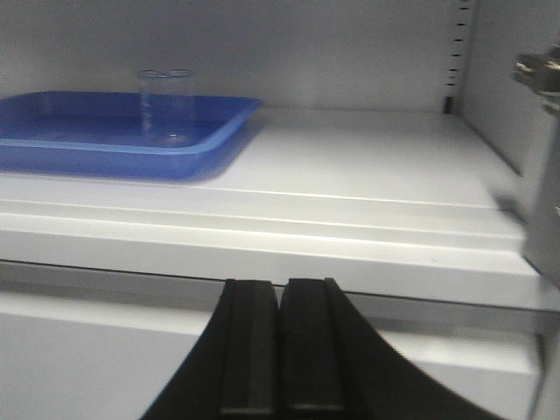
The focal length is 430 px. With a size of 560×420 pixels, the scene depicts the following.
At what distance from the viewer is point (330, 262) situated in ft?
0.841

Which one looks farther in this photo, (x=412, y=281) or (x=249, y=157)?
(x=249, y=157)

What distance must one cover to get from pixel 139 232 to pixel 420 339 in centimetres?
19.4

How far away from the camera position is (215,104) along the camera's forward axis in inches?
22.42

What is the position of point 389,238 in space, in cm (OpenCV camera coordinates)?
(7.0, 2.7, 27.4)

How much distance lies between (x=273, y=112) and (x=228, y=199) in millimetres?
341

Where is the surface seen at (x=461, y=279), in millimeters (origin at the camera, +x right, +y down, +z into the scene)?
(104, 48, 248)

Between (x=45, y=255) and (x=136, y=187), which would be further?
(x=136, y=187)

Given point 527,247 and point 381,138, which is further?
point 381,138

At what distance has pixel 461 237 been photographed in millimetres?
273

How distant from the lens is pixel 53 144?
354mm

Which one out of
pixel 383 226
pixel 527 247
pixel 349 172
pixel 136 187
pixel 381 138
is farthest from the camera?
pixel 381 138

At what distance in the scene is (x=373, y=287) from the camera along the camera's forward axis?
0.258 m

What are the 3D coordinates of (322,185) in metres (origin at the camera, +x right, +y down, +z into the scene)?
(0.036, -0.008, 0.359)

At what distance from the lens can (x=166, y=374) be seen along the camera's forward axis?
1.028 feet

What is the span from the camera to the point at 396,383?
0.231 ft

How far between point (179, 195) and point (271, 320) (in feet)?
0.841

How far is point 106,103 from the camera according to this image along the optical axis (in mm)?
591

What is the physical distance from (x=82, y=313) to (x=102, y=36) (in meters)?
0.522

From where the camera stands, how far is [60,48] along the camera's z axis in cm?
70.6

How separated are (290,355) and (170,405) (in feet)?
0.078

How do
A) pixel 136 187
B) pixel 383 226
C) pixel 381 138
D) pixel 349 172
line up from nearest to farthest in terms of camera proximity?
pixel 383 226 < pixel 136 187 < pixel 349 172 < pixel 381 138

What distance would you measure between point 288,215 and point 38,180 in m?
0.216
